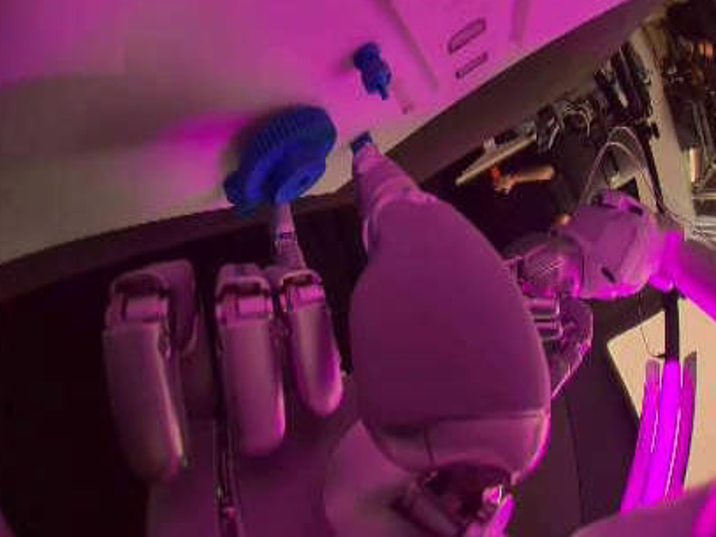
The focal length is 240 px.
What's the end-to-end length of the blue gear?
A: 7.4 cm
B: 3.8 cm
C: 14.3 cm
D: 2.0 cm
=> A
Tell me how wide the blue gear is.
A: 2.2 cm
B: 7.8 cm
C: 4.1 cm
D: 14.9 cm
=> C
